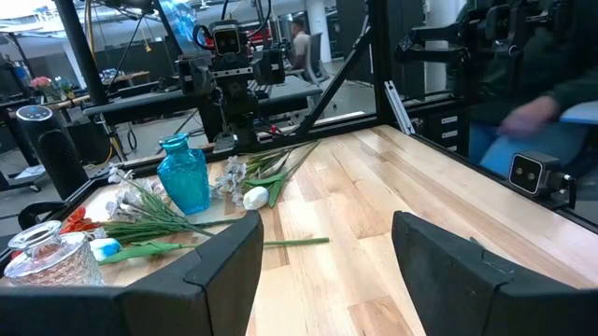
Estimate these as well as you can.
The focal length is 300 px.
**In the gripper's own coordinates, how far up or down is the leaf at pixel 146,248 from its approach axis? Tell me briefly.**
I'd say 0.186 metres down.

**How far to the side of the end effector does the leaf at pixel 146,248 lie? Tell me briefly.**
About 0.224 metres to the left.

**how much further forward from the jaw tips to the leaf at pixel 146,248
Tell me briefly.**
Close to 0.253 metres.

